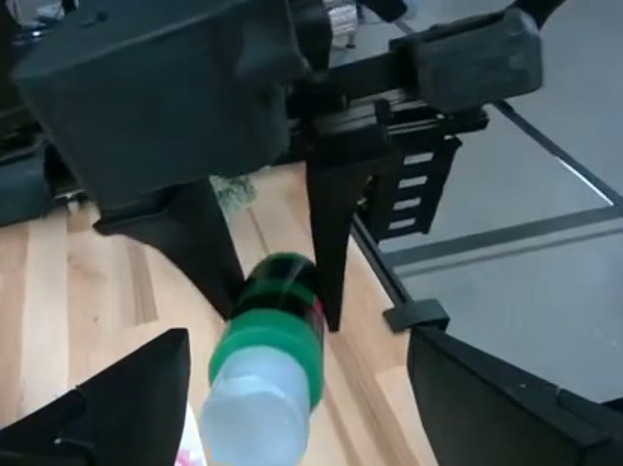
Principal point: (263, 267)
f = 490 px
Tell me the x, y and z of the green paint bottle as seen from the camera, in cm, with x forward, y right, z down. 12.8, 0.1, 2.3
